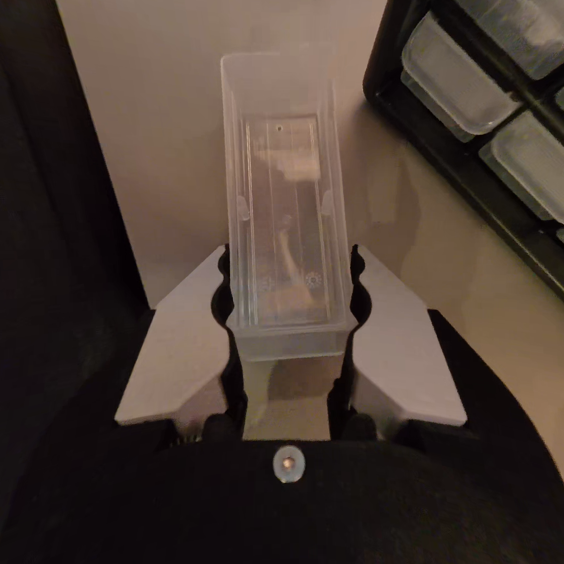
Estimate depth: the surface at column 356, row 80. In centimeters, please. approx. 17.1 centimetres
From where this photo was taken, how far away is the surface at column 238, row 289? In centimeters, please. approx. 14.3 centimetres
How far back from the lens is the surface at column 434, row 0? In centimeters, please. approx. 10.4 centimetres
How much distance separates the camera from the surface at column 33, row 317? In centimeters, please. approx. 19.1 centimetres
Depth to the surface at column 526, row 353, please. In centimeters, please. approx. 16.6 centimetres
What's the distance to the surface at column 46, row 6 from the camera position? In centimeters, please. approx. 19.7 centimetres
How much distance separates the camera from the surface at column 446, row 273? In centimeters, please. approx. 16.9 centimetres
